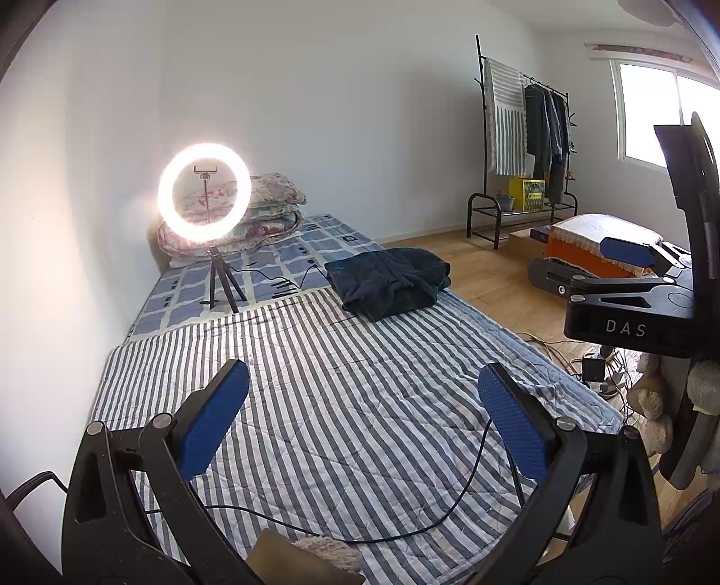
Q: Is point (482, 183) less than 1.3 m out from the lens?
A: no
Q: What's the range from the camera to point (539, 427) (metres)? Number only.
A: 0.067
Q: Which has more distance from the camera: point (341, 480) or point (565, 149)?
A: point (565, 149)
